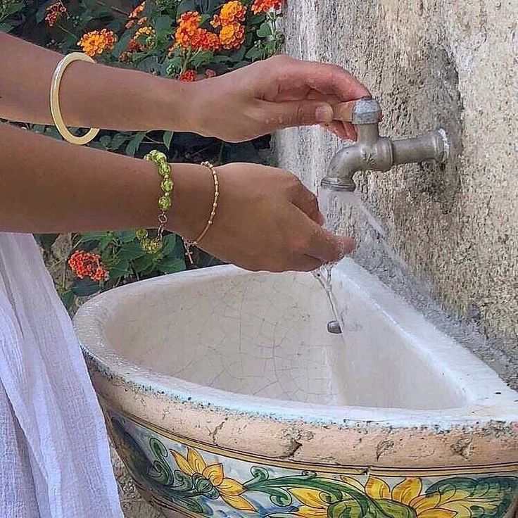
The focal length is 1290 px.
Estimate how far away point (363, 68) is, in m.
1.233
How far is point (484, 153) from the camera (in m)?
0.966
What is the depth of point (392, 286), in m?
1.176
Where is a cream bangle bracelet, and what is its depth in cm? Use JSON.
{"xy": [56, 100], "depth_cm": 110.7}
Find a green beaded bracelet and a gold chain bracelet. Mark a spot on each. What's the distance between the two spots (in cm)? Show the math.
Green beaded bracelet: pixel (162, 203), depth ~ 92.2 cm
Gold chain bracelet: pixel (210, 217), depth ~ 94.5 cm
Gap across the image ~ 3.5 cm
Depth gap = 94.5 - 92.2 = 2.3 cm
Distance = sqrt(gap across the image**2 + depth gap**2) = sqrt(3.5**2 + 2.3**2) = 4.2 cm
